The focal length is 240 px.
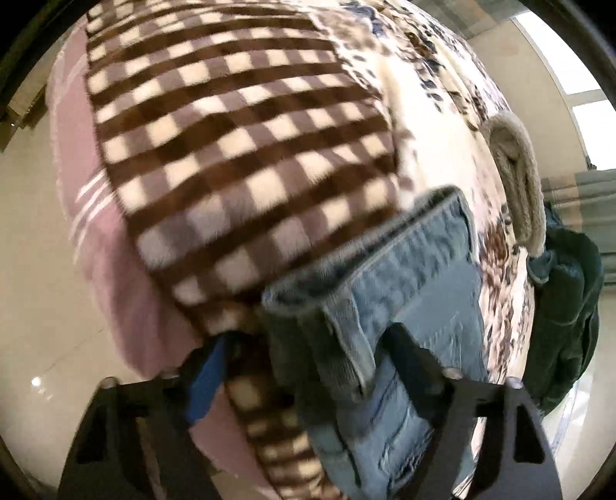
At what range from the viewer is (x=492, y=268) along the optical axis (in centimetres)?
25.2

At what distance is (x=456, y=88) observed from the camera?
0.26 m

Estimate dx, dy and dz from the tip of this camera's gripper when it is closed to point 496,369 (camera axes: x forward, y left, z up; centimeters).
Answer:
(16.4, -33.8, -16.6)

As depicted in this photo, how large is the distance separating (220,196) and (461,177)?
0.23m

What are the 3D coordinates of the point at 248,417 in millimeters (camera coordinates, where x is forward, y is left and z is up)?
(96, 31, -78)

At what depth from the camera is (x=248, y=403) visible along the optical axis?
0.316 ft

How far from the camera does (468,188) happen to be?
212 mm

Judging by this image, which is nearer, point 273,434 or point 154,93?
point 154,93

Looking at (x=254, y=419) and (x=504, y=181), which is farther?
(x=504, y=181)

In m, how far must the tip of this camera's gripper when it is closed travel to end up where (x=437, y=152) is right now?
0.18

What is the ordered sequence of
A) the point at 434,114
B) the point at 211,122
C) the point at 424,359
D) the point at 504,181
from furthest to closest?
the point at 504,181
the point at 434,114
the point at 211,122
the point at 424,359

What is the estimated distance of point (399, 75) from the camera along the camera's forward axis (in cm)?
16.3

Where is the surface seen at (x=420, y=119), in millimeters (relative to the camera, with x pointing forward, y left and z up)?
(168, -98, 126)

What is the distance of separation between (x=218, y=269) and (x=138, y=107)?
92 mm

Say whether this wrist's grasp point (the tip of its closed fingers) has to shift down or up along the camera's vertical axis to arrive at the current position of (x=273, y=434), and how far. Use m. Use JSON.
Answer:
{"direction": "down", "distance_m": 0.060}

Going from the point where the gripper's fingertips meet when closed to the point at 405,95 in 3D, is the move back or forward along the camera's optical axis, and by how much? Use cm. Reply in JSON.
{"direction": "forward", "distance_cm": 3.1}

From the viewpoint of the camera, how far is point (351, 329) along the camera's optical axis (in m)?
0.08

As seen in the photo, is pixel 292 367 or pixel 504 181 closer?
pixel 292 367

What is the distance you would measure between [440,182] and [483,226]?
120 mm

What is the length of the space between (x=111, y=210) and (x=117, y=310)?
0.139 ft

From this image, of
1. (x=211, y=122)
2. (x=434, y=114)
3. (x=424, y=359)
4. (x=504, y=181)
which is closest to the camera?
(x=424, y=359)

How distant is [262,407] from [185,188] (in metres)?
0.11

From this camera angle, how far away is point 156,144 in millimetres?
80

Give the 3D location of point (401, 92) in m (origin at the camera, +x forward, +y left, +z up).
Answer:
(0.159, -0.081, 0.149)

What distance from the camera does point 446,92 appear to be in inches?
8.93

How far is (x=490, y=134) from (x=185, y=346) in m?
0.52

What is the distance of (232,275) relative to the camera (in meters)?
0.10
